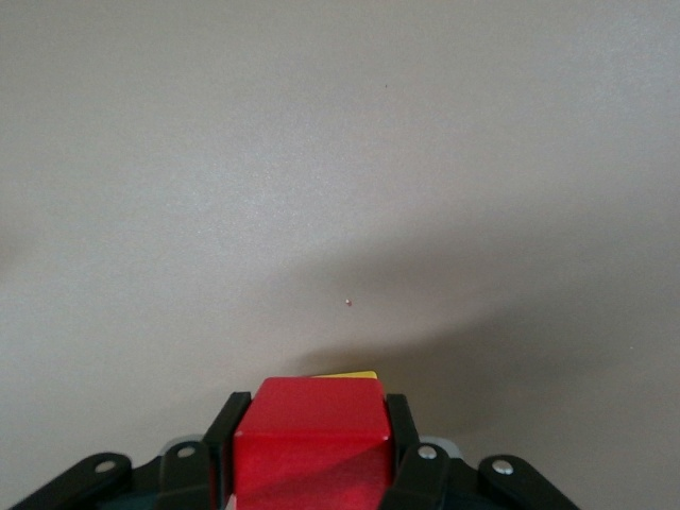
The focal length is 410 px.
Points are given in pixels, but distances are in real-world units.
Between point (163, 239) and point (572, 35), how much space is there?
25.2 cm

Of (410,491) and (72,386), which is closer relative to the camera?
(410,491)

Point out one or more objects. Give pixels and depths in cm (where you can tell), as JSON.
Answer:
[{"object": "red block", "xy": [310, 436], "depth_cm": 12.2}, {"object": "yellow cube", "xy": [347, 375]}]

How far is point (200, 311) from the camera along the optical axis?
0.779 feet

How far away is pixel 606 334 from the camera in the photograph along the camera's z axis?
0.234 meters

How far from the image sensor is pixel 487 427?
0.240 meters

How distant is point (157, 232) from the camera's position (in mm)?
234

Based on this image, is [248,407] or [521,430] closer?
[248,407]

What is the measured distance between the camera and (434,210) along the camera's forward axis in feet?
0.754

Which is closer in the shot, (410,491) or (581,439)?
(410,491)

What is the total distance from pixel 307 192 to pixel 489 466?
6.48 inches

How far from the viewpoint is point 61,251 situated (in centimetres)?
23.6

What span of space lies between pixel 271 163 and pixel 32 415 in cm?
20.9

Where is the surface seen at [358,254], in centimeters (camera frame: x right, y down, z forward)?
(0.9, -0.3, 23.3)

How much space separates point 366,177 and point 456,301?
0.283ft

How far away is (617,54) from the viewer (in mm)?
220

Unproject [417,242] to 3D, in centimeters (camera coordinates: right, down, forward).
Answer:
(4.1, -0.9, 23.2)

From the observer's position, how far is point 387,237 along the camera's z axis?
232mm
